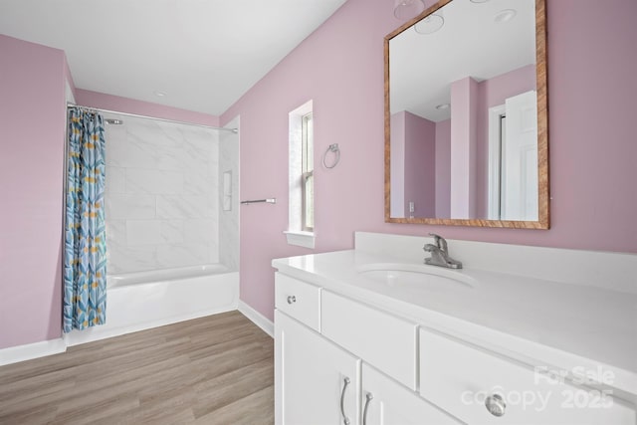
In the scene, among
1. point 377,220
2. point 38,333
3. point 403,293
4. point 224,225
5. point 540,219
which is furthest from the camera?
point 224,225

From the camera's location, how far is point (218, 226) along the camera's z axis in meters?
3.76

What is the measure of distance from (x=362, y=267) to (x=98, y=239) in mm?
2406

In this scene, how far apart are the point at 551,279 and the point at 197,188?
3.65 metres

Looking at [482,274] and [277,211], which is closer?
[482,274]

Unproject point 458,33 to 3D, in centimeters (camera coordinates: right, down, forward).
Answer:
(58, -75, 115)

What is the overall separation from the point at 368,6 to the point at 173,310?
116 inches

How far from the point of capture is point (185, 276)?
329 cm

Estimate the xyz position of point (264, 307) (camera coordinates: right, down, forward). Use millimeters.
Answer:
(-506, 882, 2564)

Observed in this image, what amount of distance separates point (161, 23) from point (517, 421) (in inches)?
101

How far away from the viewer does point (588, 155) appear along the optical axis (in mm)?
829

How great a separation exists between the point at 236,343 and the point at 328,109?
1957 millimetres

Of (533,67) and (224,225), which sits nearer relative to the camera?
(533,67)

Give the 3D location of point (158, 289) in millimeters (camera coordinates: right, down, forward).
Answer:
(-1533, 736, 2639)

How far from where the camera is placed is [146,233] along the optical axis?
330cm

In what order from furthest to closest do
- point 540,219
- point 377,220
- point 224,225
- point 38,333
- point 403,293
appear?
point 224,225, point 38,333, point 377,220, point 540,219, point 403,293

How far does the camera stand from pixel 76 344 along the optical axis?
2.27 meters

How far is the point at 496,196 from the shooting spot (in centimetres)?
102

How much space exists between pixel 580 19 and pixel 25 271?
11.1ft

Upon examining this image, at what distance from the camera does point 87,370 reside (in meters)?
1.90

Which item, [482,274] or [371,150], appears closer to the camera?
[482,274]

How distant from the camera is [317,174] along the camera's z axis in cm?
192

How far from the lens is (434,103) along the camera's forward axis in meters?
1.24
